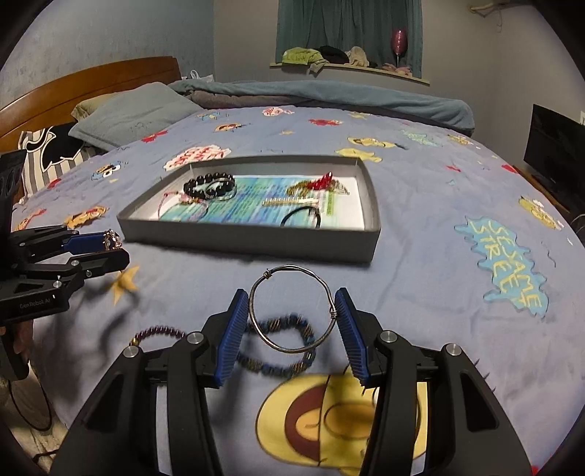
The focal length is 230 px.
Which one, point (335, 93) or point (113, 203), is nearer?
point (113, 203)

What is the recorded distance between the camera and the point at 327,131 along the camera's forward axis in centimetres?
60.2

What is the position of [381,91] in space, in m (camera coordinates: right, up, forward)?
(0.485, 0.784, 0.927)

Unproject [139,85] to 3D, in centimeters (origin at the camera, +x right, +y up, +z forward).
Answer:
(-102.9, 106.6, 101.1)

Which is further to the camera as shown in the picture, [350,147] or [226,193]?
[350,147]

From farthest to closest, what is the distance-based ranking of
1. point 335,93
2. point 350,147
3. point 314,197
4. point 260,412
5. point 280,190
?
1. point 335,93
2. point 350,147
3. point 280,190
4. point 314,197
5. point 260,412

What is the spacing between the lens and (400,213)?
25.0 cm

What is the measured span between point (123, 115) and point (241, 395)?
44.93 inches

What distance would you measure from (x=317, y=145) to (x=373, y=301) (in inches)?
16.43

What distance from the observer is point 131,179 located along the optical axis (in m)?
0.402

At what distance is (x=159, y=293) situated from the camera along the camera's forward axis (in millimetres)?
175

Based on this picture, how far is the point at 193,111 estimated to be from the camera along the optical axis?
103.2 cm

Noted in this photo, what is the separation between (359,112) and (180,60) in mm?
1669

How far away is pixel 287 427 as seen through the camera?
99 mm

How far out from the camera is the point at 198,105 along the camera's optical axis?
110.0 cm

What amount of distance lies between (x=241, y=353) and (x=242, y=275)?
2.73 inches

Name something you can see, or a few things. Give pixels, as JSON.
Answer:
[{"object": "purple bead strand", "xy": [161, 330]}, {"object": "wire bangle", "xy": [293, 308]}, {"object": "blue bead bracelet", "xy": [281, 370]}]

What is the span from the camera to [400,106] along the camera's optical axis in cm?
89.2
